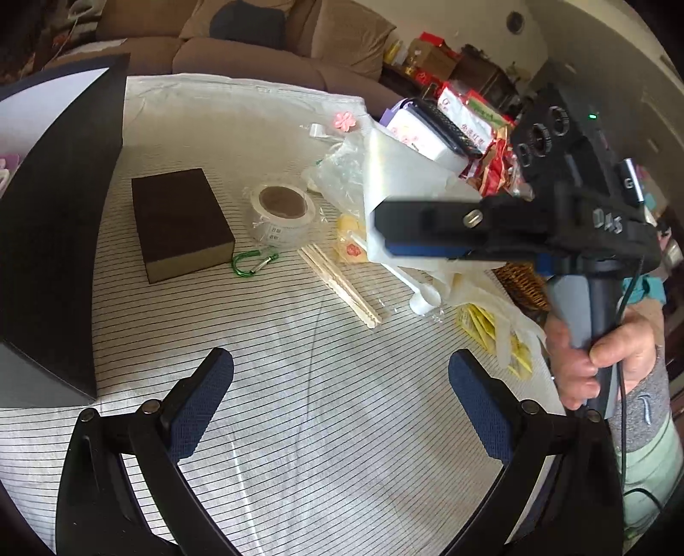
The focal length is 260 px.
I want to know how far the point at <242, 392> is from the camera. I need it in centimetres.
14.6 cm
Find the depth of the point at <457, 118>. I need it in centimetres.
47.3 cm
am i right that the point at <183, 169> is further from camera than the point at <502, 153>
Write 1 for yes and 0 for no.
0
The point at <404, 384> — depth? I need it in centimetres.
20.3 cm
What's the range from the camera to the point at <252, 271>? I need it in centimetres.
20.1 cm
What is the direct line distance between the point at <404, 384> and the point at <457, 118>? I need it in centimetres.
56.2 cm
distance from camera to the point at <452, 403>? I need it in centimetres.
21.2 cm
